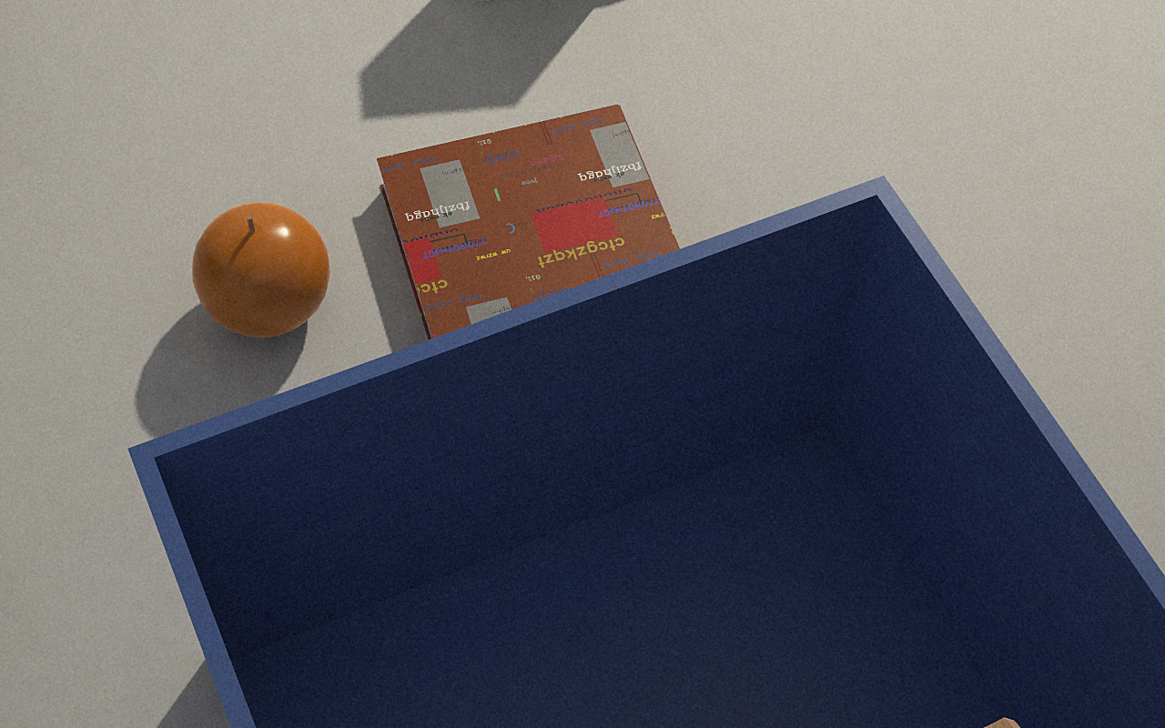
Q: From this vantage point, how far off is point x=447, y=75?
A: Approximately 96.3 cm.
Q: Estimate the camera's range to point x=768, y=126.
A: Its depth is about 94.5 cm.
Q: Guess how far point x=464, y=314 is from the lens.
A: The depth is 85.2 cm.
